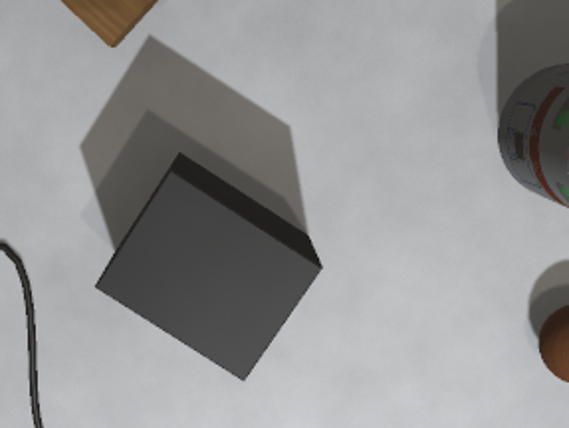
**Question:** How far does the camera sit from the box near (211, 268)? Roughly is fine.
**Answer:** Approximately 40 cm.

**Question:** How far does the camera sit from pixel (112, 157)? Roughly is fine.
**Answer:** Approximately 46 cm.

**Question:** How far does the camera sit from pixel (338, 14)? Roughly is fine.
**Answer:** Approximately 46 cm.

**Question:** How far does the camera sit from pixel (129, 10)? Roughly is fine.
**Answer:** Approximately 43 cm.

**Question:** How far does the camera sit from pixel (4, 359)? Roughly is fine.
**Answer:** Approximately 48 cm.

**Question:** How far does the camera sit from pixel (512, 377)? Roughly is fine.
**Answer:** Approximately 49 cm.

